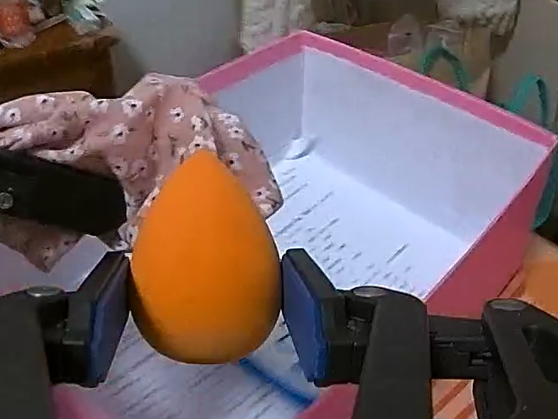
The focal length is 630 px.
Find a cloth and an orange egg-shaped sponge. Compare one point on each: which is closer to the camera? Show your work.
Cloth: at (138, 137), depth ≈ 18.6 cm
Orange egg-shaped sponge: at (203, 255), depth ≈ 13.4 cm
Depths: 13.4 < 18.6
Answer: orange egg-shaped sponge
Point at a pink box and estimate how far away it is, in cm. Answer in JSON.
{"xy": [410, 182], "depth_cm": 42.7}
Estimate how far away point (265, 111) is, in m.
0.46
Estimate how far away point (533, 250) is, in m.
0.40
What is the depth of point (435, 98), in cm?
38.3
